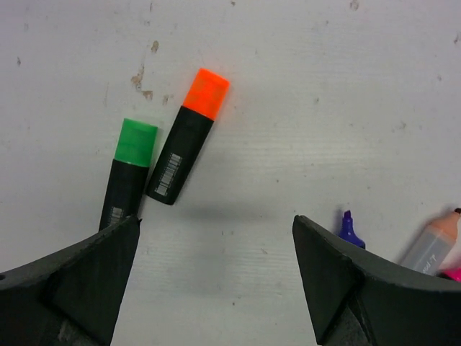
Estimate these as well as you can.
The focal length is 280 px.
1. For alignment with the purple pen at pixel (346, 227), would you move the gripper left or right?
right
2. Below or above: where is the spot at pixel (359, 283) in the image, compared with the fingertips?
Below
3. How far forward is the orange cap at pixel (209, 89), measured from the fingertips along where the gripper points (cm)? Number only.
10.5
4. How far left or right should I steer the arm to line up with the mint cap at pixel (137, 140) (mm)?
left by 64
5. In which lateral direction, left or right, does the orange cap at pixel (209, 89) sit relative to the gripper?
left
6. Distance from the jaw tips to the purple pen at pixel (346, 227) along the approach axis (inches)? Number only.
1.3
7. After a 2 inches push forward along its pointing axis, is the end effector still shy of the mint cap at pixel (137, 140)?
Yes
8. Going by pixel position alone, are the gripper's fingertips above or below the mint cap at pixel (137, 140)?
Below
